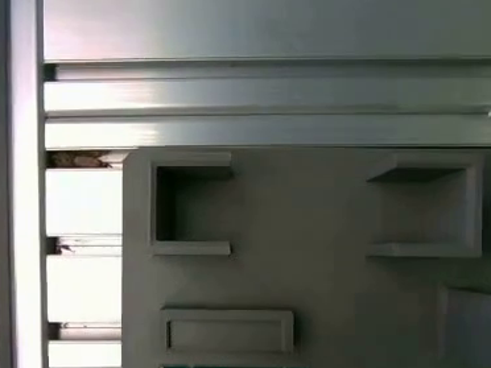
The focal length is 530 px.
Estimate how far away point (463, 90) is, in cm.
23.4
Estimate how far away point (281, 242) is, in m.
0.231
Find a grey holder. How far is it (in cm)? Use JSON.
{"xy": [428, 190], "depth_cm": 22.7}
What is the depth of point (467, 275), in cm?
23.0
